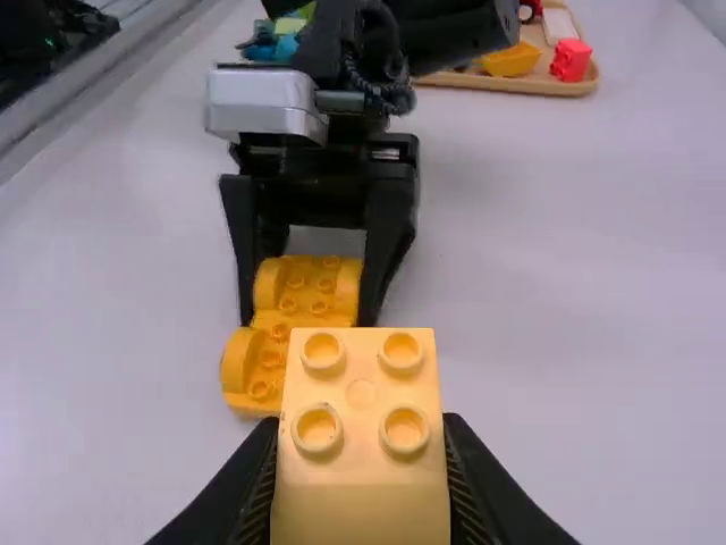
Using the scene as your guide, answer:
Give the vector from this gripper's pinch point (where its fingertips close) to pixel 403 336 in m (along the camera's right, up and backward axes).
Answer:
(0.008, 0.022, -0.003)

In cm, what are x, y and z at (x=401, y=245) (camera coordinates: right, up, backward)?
(1.8, 1.6, -21.9)

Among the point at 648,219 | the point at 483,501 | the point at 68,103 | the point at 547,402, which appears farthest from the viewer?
the point at 68,103

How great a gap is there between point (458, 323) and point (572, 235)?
0.382ft

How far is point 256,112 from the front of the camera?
163 mm

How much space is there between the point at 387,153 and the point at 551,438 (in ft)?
0.53

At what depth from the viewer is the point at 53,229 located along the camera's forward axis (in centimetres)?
30.8

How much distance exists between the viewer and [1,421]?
21.5cm

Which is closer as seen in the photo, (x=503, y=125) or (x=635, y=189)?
(x=635, y=189)

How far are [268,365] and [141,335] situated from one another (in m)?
0.09

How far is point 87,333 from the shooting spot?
0.822 ft

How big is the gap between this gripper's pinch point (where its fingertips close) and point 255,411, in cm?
11.9

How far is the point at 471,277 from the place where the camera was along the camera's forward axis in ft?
0.92

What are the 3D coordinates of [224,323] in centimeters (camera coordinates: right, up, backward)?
(-8.1, -2.6, -25.6)

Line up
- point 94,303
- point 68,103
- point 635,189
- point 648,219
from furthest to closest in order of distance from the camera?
1. point 68,103
2. point 635,189
3. point 648,219
4. point 94,303

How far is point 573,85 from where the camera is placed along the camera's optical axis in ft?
1.42

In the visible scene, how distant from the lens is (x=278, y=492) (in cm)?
8.0

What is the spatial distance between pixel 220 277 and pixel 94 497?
0.436 ft

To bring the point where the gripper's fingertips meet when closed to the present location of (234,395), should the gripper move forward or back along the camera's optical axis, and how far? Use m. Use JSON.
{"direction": "forward", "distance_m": 0.107}

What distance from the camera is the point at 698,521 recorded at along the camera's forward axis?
0.19 metres

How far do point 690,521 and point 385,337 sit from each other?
185 mm

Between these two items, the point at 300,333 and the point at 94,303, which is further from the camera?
the point at 94,303

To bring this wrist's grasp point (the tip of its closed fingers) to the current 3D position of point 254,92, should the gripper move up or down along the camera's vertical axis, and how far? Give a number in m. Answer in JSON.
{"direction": "up", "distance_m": 0.103}

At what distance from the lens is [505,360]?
240 mm

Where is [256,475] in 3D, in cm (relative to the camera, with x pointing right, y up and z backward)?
(-1.7, -3.0, -6.8)

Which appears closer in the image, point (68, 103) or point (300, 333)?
point (300, 333)

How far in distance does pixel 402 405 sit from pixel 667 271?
0.28 metres
